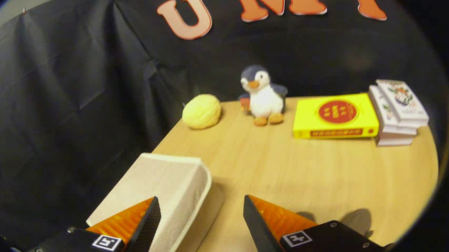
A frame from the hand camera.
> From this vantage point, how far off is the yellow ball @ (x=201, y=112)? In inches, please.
approximately 27.9 inches
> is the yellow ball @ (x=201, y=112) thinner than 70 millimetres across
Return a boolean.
false
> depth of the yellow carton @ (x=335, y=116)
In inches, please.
approximately 15.3 inches
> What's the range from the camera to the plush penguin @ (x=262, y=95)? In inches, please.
approximately 22.9 inches
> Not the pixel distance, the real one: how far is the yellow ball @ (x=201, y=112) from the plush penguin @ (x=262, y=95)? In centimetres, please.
approximately 25.8 centimetres
